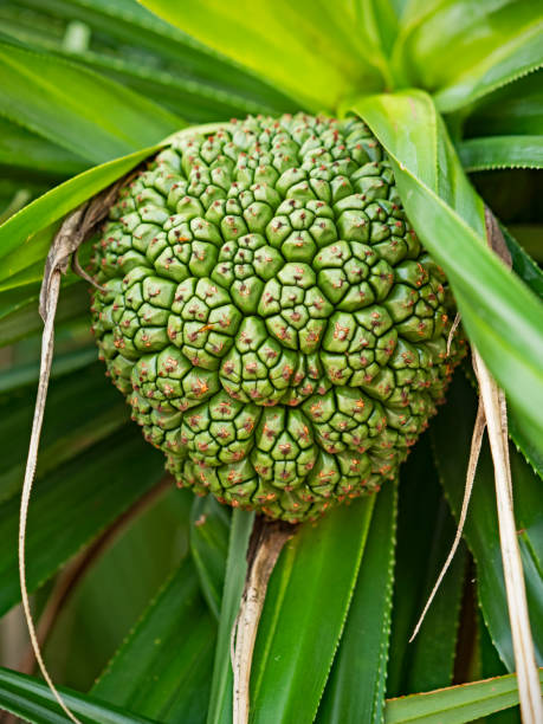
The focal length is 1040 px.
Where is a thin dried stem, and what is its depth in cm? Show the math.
Position in the image: (464, 510)
Edge pixels: (409, 642), (480, 401)
Apparent size = √((480 - 409)² + (642 - 401)²) = 251 px
Actual size ≈ 11.4 cm
Depth = focal length × actual size / apparent size = 1040 × 11.4 / 251 = 47.2 cm
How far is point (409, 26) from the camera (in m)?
0.55
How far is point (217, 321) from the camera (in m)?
0.49
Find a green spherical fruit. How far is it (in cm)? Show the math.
Position in the image: (273, 314)
Edge pixels: (224, 129), (323, 509)
Apparent size = √((323 - 224)² + (509 - 129)²) = 393 px
Actual size ≈ 19.0 cm
Depth = focal length × actual size / apparent size = 1040 × 19.0 / 393 = 50.3 cm
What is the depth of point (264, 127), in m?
0.54
